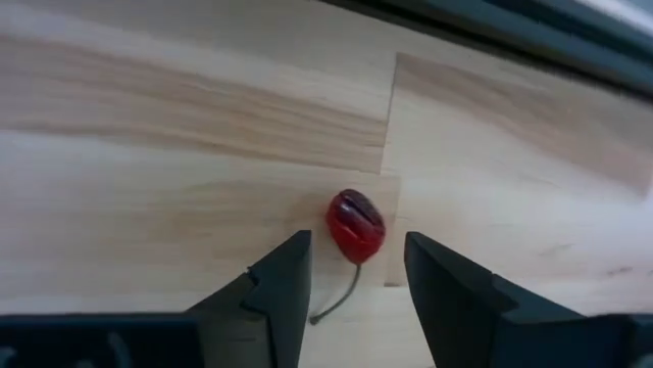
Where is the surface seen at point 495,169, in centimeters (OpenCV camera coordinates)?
(7.2, -0.8, 14.3)

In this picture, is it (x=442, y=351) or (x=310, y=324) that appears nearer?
(x=442, y=351)

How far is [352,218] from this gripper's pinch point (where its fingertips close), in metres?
0.011

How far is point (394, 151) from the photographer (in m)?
0.124

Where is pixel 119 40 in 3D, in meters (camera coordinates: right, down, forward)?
(-0.057, -0.040, 0.089)

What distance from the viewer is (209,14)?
96 millimetres

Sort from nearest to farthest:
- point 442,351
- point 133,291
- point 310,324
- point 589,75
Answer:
point 442,351
point 133,291
point 310,324
point 589,75

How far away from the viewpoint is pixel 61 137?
88 mm

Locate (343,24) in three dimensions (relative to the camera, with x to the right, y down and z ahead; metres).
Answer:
(0.005, -0.055, 0.110)

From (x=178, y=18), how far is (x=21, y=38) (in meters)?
0.037

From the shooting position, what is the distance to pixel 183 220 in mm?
101

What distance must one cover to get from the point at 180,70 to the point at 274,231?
0.057 meters

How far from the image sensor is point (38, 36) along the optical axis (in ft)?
0.274

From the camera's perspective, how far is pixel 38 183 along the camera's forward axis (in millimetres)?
87

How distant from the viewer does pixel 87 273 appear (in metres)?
0.094

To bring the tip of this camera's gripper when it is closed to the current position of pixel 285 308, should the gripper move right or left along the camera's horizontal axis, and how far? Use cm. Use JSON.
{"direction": "left", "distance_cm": 1.9}

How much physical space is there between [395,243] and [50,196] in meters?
0.111

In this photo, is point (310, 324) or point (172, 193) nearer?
point (172, 193)

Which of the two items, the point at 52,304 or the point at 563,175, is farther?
the point at 563,175

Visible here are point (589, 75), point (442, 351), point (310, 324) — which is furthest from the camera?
point (589, 75)

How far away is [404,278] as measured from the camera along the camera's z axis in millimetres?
134

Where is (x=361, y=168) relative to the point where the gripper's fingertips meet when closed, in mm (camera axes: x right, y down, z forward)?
(2, -26, 11)

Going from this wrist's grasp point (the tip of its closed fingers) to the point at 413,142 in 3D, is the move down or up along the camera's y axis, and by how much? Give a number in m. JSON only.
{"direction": "up", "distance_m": 0.036}

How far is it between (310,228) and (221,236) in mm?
30

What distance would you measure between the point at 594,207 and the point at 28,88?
0.771 feet

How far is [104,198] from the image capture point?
0.093 meters

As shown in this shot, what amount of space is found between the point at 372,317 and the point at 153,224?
0.285 feet
